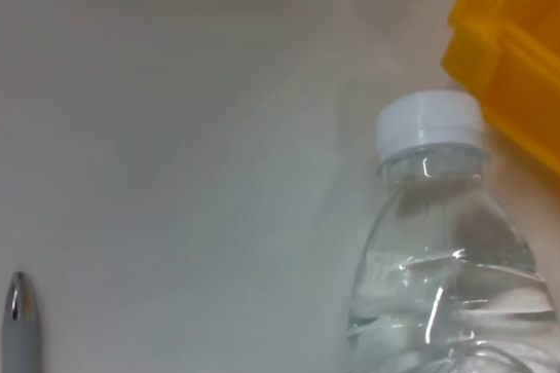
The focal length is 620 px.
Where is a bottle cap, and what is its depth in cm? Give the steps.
Pixel: (426, 117)
Opposite edges: (377, 129), (481, 116)
Apparent span = √((481 − 377)² + (129 − 116)²) = 105 px
True span ≈ 3.0 cm
Depth = focal length × true span ÷ apparent span = 620 × 3.0 ÷ 105 = 17.7 cm
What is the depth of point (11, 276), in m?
0.205
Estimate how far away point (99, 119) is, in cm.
21.8
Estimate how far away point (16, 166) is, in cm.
21.4
